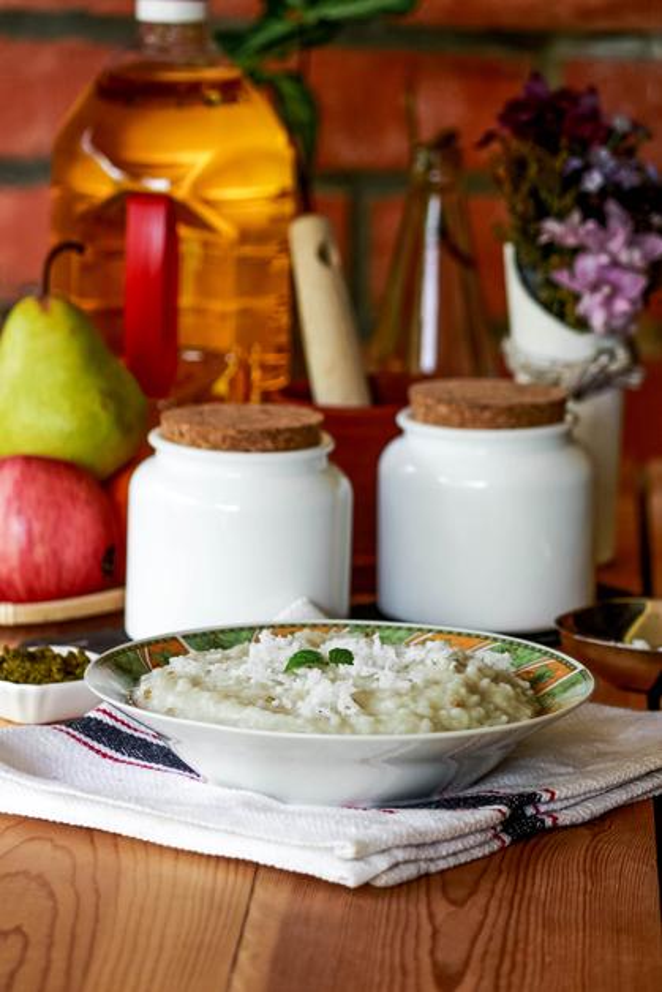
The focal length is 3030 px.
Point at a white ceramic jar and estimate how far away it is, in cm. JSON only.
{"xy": [485, 523], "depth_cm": 151.9}
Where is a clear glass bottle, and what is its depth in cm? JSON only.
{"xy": [433, 278], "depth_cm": 179.2}
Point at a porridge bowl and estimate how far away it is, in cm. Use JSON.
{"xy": [342, 706], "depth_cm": 125.1}
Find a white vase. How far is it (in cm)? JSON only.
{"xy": [590, 413], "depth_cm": 169.7}
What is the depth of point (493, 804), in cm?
127.6
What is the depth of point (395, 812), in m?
1.26
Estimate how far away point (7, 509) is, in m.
1.55
